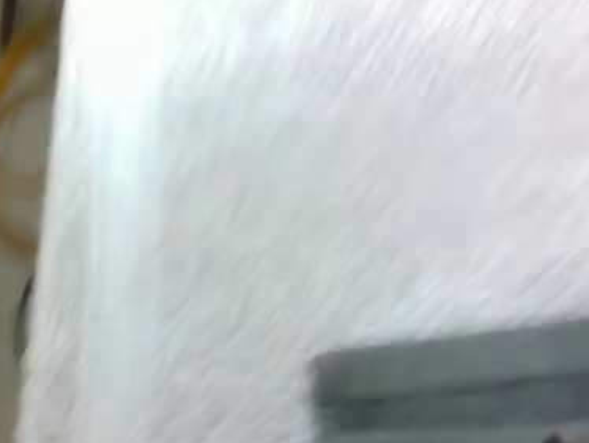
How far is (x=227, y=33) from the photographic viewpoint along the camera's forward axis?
0.373 metres

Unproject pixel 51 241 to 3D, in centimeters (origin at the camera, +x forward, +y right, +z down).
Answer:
(37.1, -9.5, 0.8)

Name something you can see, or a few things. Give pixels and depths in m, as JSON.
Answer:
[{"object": "folded towel", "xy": [525, 432], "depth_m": 0.302}]

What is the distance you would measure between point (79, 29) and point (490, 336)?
0.201 m

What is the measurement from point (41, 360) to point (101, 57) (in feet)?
0.397

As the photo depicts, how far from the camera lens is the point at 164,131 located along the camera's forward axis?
0.370 m

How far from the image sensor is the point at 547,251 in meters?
0.330

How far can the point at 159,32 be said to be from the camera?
1.244 feet

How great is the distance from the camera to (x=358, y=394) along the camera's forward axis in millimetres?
324

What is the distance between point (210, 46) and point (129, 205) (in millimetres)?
68

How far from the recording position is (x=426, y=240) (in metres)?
0.339

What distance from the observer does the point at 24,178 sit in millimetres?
1289

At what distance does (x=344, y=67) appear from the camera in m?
0.360

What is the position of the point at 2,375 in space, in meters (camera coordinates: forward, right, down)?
(1.222, -0.378, 0.199)
